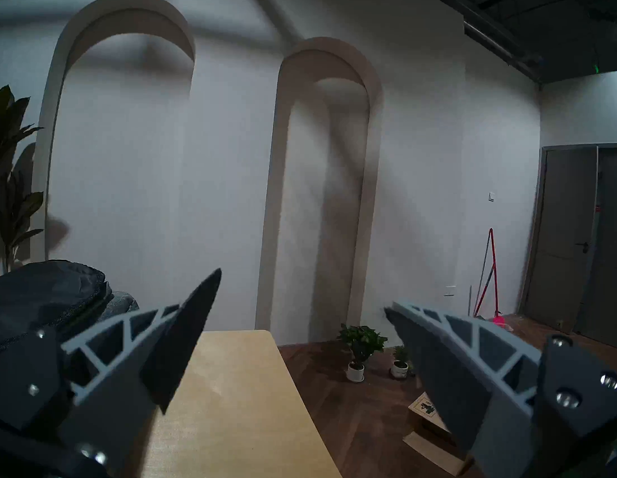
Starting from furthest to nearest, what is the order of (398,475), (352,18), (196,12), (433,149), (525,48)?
1. (525,48)
2. (433,149)
3. (352,18)
4. (196,12)
5. (398,475)

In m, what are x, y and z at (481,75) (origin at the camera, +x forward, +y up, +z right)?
(2.469, 1.653, 1.790)

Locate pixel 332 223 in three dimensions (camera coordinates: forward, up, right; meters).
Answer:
(2.037, 0.109, 0.180)

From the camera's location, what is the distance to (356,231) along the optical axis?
2.128 meters

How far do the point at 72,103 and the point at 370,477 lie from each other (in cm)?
242.4

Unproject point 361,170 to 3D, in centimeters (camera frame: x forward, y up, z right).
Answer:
(207.1, 52.2, 41.3)

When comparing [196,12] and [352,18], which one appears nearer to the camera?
[196,12]

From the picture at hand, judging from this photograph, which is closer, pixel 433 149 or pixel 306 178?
pixel 306 178

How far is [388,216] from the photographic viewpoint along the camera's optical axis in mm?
1988

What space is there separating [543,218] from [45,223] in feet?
15.447

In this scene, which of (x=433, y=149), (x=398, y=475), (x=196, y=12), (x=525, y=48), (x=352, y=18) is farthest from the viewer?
(x=525, y=48)

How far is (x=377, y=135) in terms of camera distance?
1.923 m

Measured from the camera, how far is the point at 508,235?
2898 millimetres

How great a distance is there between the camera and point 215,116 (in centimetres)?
145.8

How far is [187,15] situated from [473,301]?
3.427 meters

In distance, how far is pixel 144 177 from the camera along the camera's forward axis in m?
1.526

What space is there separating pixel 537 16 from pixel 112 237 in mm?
4916

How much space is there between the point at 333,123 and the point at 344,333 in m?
1.479

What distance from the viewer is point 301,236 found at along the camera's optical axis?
1.960 meters

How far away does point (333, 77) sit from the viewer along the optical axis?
6.163 feet

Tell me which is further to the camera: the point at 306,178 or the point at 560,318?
the point at 560,318

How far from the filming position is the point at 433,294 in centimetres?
227.7

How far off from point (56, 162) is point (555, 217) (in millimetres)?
4670
